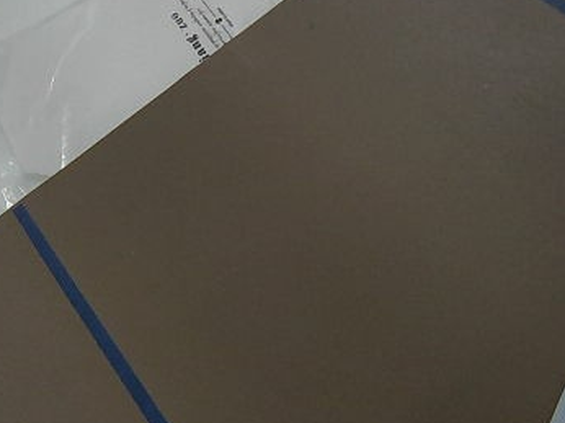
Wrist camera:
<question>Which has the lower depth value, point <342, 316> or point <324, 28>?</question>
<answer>point <342, 316></answer>
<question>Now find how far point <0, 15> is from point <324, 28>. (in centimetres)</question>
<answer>43.4 centimetres</answer>
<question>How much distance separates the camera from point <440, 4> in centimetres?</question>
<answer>58.2 centimetres</answer>
